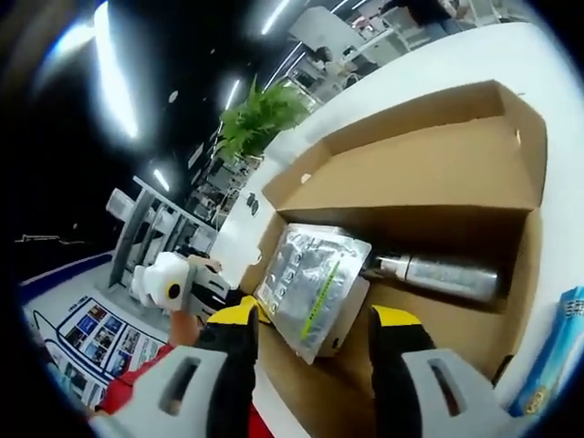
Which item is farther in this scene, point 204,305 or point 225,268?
point 225,268

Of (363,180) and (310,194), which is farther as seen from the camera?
(310,194)

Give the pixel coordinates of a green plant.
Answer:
(260, 119)

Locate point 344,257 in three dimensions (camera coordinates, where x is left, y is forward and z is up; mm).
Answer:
(-33, 169, -32)

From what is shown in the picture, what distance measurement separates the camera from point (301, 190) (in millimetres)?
290

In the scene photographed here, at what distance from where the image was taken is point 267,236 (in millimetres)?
284

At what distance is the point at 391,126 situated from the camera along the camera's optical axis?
0.225m

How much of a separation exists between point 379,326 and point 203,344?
84 mm

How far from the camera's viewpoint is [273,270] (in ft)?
0.821

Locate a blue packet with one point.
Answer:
(557,356)

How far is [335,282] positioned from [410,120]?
0.217m

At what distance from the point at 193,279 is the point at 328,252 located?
0.186 m

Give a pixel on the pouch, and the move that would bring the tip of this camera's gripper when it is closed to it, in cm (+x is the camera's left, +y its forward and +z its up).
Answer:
[310, 287], offset (0.8, 5.3, -0.9)

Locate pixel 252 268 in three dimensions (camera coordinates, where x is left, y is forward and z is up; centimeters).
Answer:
(8.0, 26.8, -6.8)

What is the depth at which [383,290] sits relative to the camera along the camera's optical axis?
185 millimetres

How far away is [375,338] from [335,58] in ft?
10.146

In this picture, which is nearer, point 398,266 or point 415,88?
point 398,266

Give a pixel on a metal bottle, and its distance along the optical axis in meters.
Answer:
(447, 276), 0.114 meters

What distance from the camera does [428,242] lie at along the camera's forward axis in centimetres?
13.2

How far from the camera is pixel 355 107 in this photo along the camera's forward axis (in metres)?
0.592

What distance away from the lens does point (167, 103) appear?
197.6 centimetres
